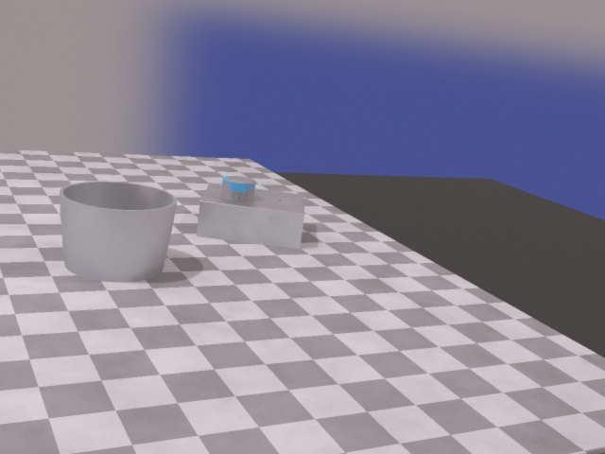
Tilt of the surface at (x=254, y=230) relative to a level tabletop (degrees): 90
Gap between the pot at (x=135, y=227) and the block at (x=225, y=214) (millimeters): 108
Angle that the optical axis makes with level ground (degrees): 15
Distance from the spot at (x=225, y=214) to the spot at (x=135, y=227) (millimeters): 224
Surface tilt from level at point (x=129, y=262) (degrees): 83
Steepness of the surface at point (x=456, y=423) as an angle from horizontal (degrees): 0
